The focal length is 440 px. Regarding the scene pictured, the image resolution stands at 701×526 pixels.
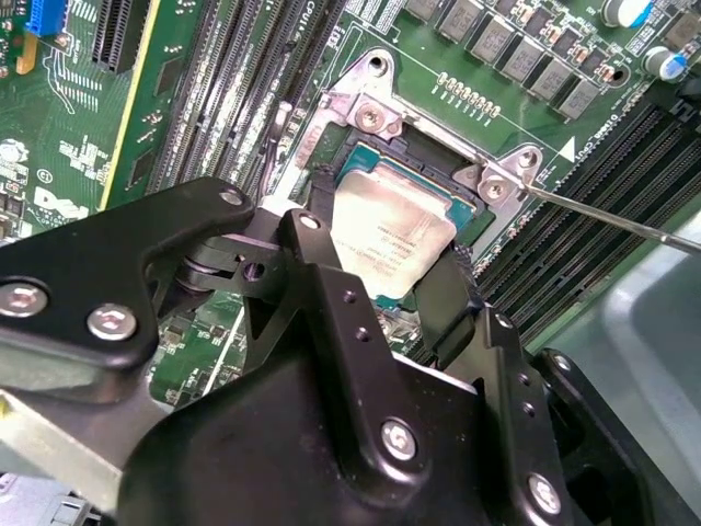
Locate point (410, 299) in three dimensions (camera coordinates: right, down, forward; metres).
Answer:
(0.024, 0.015, 0.169)

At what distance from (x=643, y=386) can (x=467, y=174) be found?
0.295ft

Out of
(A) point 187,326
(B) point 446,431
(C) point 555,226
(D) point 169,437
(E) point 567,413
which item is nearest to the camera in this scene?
(D) point 169,437

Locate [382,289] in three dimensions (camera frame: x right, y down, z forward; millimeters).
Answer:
(12, 10, 155)

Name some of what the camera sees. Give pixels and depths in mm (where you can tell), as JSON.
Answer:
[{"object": "thin wire locking lever", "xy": [618, 220]}, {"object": "cpu", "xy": [389, 236], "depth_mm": 144}]

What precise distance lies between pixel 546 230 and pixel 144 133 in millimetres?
131

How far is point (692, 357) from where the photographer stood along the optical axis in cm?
13.2

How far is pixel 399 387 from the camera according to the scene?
0.233ft

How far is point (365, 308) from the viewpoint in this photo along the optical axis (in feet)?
0.28

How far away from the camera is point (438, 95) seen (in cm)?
12.9

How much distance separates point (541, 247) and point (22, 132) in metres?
0.18

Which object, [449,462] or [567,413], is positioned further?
[567,413]

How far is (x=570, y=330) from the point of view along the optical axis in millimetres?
175

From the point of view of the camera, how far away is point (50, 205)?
157 millimetres

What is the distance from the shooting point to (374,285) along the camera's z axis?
0.15 metres

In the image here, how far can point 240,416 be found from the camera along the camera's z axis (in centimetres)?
6.1

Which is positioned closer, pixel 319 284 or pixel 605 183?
pixel 319 284

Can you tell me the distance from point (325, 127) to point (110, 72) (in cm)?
6.7
